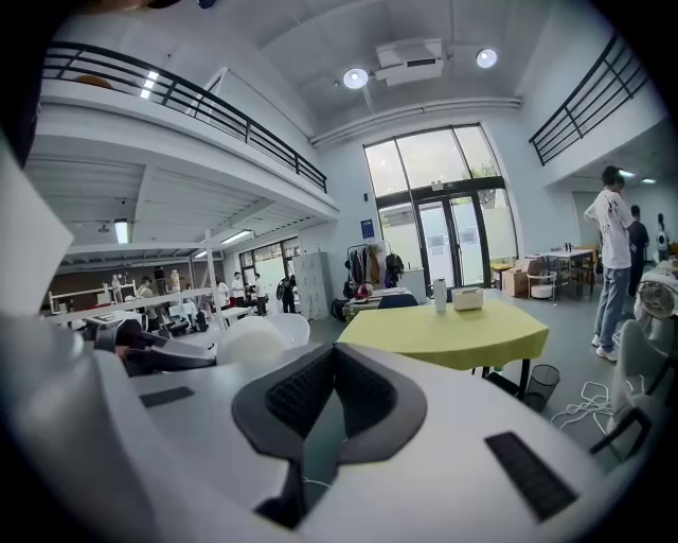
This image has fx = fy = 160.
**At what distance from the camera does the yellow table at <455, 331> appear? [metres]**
0.720 metres.

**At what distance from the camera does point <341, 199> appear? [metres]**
4.149 metres.

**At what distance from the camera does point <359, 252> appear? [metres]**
3.638 metres.

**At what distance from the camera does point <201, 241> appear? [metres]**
3.847 metres.

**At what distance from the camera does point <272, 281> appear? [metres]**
5.547 metres.

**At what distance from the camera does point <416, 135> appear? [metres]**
3.424 metres.

